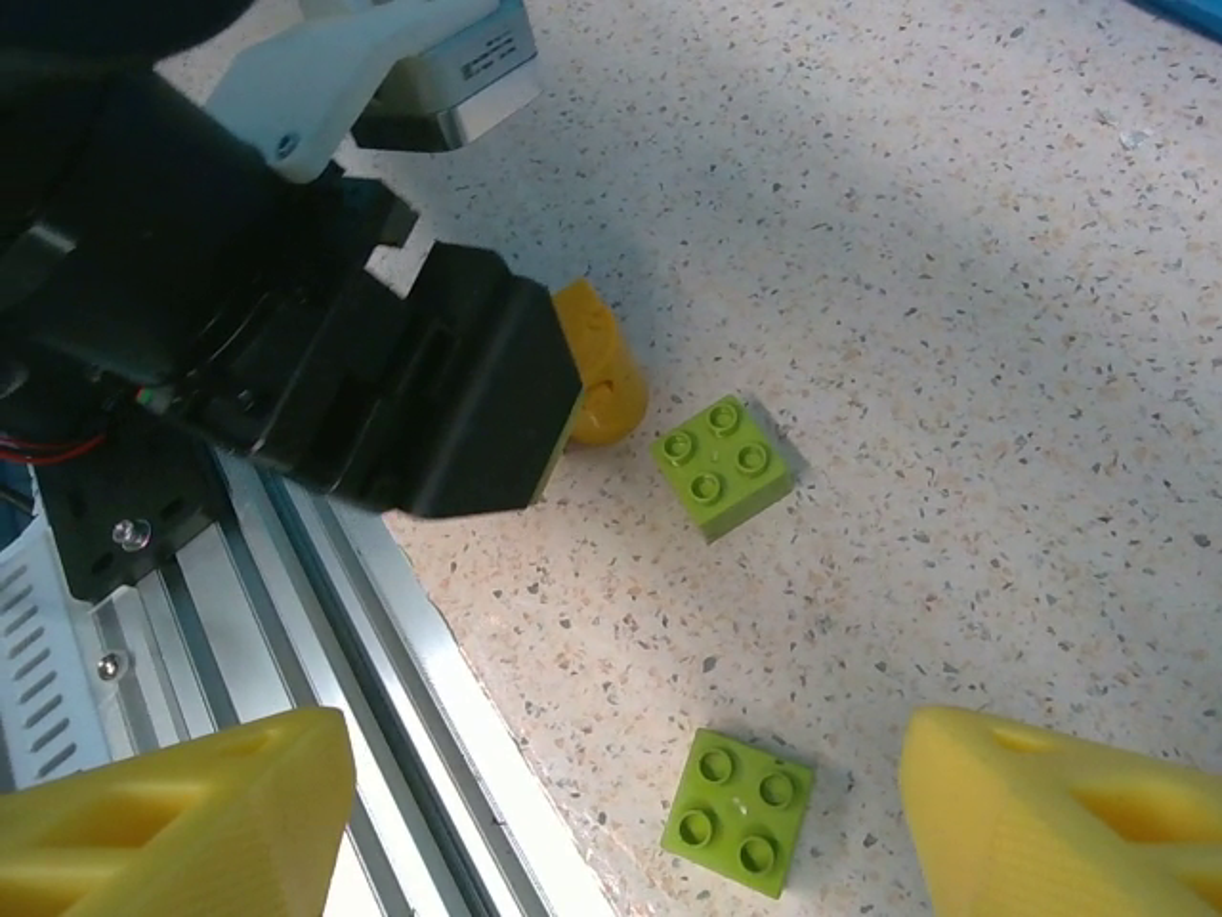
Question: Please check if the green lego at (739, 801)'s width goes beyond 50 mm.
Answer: no

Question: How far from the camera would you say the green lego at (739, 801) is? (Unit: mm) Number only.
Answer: 188

